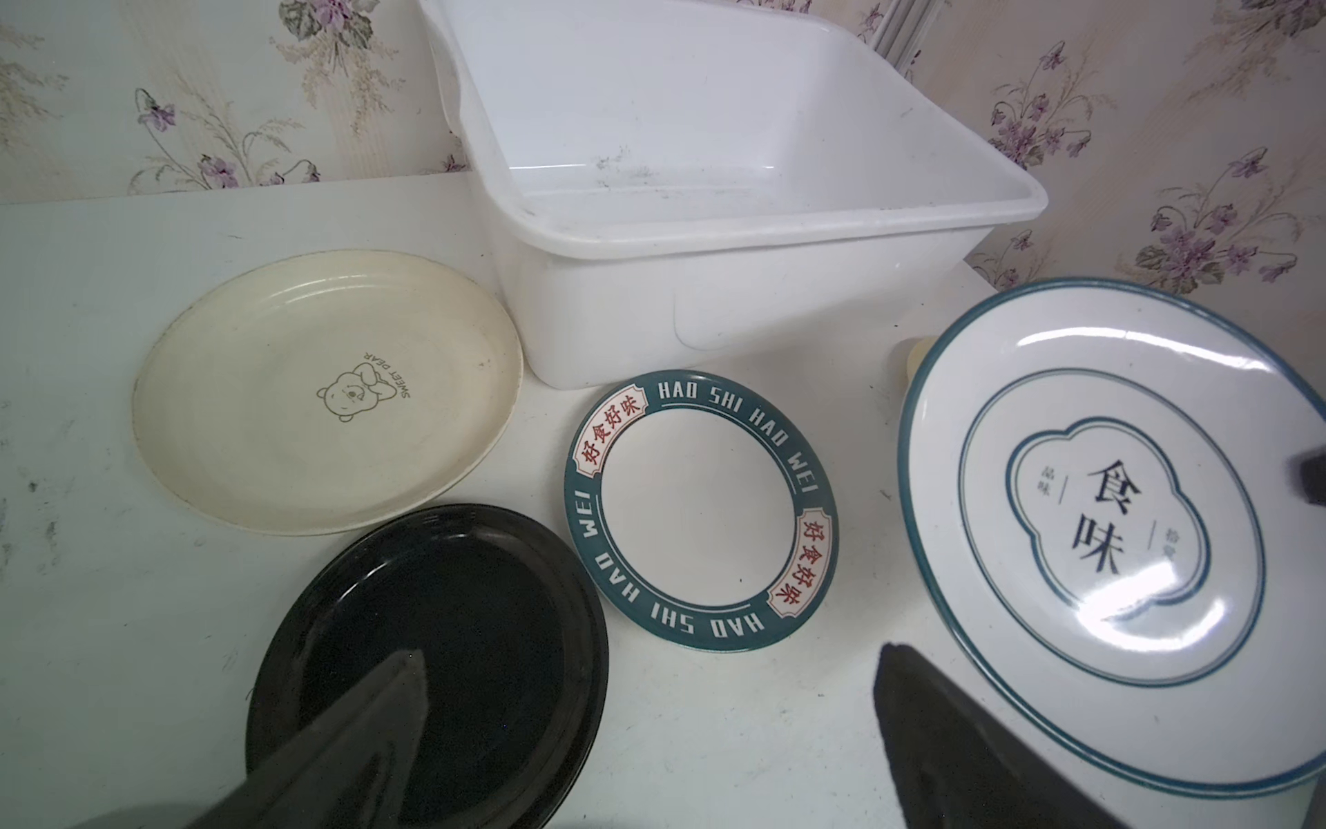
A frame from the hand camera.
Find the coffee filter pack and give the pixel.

I don't see the coffee filter pack anywhere in the frame.

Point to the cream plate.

(323, 387)

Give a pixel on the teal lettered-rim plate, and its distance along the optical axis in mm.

(703, 517), 302 mm

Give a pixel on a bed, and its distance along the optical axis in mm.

There isn't a bed in this view.

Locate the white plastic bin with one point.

(717, 244)

